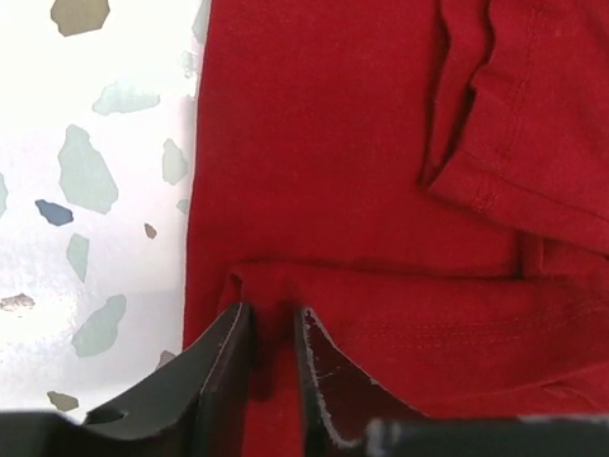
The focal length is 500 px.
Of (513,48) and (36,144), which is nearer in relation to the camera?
(36,144)

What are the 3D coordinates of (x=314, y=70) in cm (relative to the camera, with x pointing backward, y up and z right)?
(-15.2, 4.8, 0.3)

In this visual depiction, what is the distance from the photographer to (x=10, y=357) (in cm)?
15.3

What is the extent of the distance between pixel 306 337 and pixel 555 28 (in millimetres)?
138

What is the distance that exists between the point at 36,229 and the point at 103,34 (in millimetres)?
61

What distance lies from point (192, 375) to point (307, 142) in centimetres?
8.7

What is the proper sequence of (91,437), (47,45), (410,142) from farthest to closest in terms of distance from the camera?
(410,142)
(47,45)
(91,437)

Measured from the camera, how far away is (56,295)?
0.503 feet

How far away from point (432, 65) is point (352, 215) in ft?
0.180

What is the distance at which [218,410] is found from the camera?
0.260 feet

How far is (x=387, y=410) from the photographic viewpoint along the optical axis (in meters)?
0.074

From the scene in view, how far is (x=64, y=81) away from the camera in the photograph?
14.3cm

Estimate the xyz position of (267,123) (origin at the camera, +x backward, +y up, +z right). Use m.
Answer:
(-0.152, 0.032, -0.012)

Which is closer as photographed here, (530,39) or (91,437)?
(91,437)

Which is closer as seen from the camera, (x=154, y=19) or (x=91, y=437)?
(x=91, y=437)

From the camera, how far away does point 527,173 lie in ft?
0.547

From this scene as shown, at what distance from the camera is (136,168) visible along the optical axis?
0.501 ft

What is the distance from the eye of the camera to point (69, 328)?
15.6 centimetres

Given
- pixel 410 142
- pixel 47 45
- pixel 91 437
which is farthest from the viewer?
pixel 410 142

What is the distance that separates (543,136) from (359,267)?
3.05 inches

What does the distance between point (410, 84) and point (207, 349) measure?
106 millimetres

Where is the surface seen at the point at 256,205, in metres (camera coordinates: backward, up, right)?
(-0.156, 0.007, -0.015)

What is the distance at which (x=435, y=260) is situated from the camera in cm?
17.7
